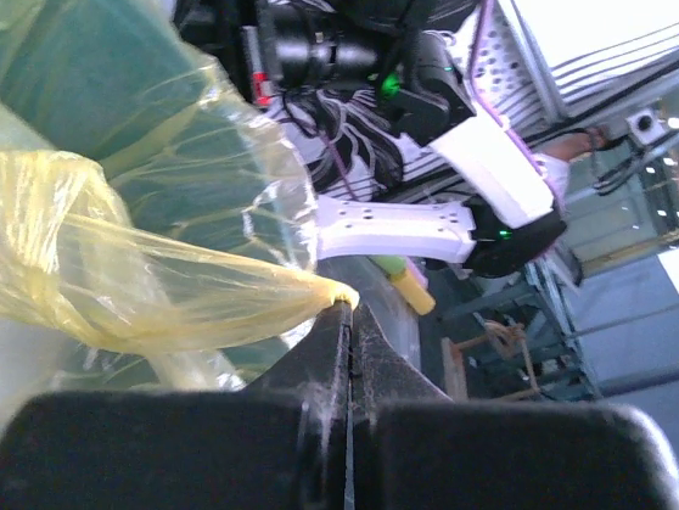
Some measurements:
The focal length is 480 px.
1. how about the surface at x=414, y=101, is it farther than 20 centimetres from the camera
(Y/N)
Y.
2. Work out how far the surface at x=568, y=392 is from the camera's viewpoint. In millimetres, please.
4126 millimetres.
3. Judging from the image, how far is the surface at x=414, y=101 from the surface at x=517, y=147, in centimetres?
14.4 centimetres.
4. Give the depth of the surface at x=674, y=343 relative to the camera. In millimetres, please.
4039 millimetres.
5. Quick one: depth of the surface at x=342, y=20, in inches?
13.9 inches.
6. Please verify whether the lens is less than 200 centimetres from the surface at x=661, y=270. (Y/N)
N.
